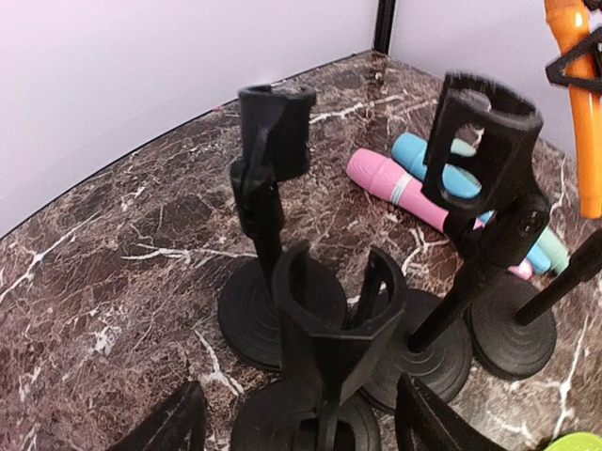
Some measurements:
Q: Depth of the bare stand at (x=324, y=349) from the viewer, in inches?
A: 3.0 inches
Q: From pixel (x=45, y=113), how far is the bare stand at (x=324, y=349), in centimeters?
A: 44.7 centimeters
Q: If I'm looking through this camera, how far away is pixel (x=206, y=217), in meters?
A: 0.347 meters
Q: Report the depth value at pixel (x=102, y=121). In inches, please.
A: 15.3 inches
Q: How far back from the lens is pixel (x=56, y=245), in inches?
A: 12.7 inches
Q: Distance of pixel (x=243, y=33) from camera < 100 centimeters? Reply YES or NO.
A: YES
